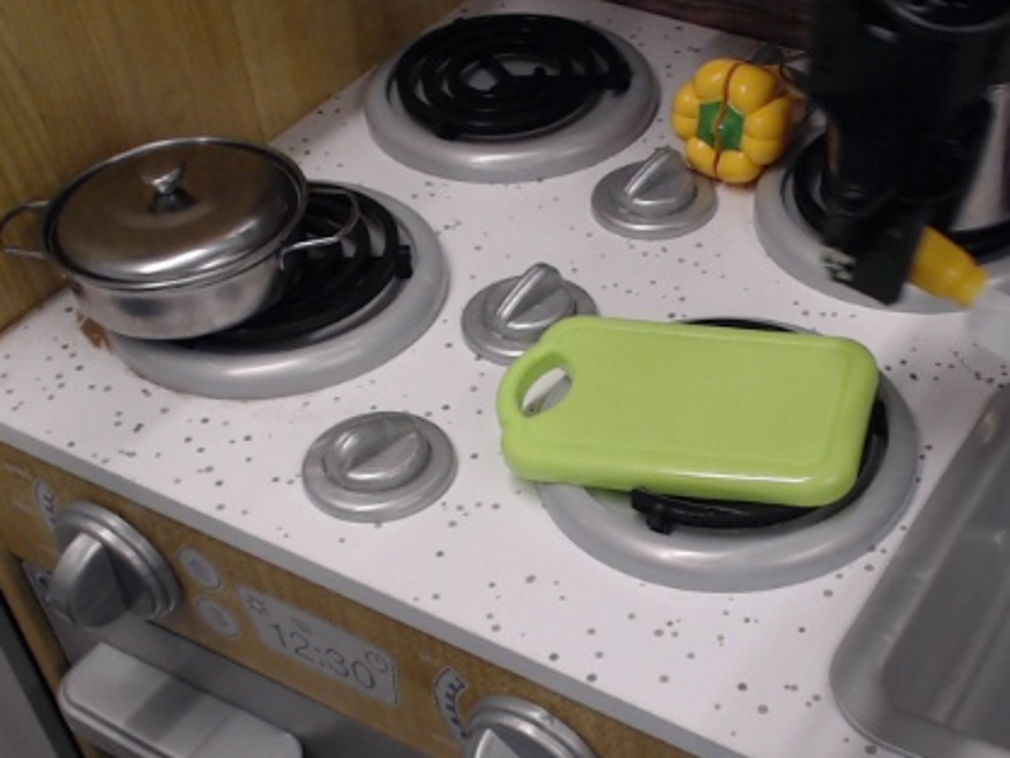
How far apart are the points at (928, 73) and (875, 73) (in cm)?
1.8
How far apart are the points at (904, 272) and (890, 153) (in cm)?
4.7
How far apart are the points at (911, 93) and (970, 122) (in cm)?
5.1
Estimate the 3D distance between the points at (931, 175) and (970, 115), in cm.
2.8
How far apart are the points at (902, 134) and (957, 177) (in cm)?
5.1
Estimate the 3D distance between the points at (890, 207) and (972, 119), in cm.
5.1
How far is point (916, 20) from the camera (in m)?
0.41
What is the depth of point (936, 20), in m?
0.41
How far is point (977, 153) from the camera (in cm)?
48.8
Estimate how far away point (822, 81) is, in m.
0.45
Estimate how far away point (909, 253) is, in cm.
47.0
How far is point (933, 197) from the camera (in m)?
0.51
